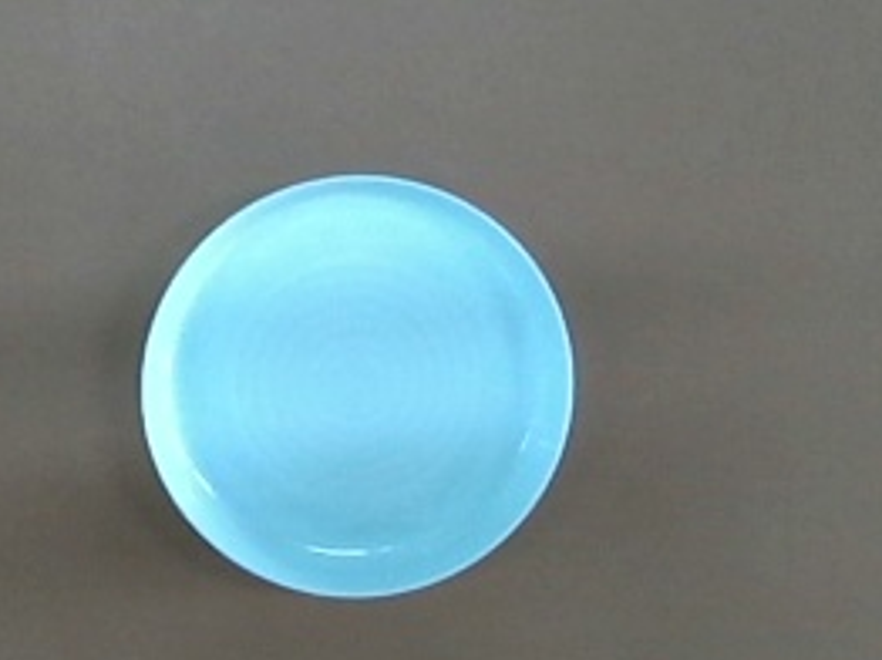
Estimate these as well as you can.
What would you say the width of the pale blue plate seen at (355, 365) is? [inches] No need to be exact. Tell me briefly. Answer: Approximately 7 inches.
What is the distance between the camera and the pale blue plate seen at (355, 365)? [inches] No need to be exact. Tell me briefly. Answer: I'd say 23 inches.
